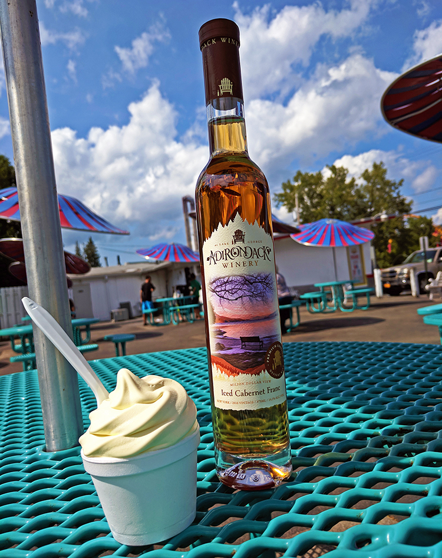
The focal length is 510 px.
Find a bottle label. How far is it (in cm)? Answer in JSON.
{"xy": [243, 317], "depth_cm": 34.4}
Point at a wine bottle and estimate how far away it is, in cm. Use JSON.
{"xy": [238, 284], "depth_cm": 34.6}
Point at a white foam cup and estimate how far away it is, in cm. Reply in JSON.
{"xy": [147, 491], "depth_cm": 28.1}
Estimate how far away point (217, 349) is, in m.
0.353
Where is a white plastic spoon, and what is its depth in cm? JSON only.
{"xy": [65, 346], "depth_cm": 33.2}
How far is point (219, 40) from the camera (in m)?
0.371
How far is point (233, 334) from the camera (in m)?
0.346
